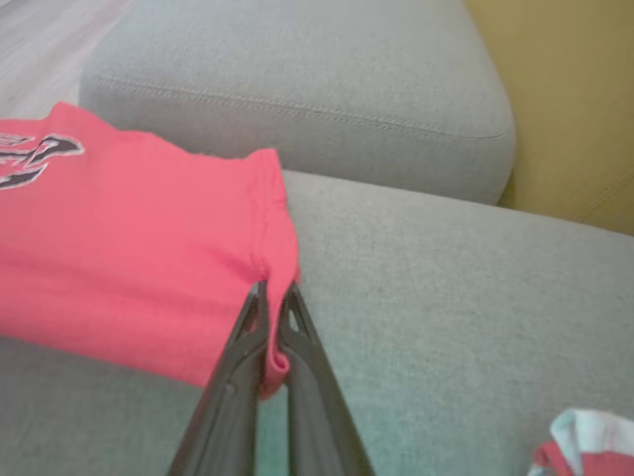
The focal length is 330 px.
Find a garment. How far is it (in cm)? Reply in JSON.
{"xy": [61, 235], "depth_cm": 15.4}
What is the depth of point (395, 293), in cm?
17.8
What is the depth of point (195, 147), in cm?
38.4
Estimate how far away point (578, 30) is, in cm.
34.9
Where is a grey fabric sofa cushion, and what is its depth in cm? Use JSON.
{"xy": [352, 83], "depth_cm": 35.7}
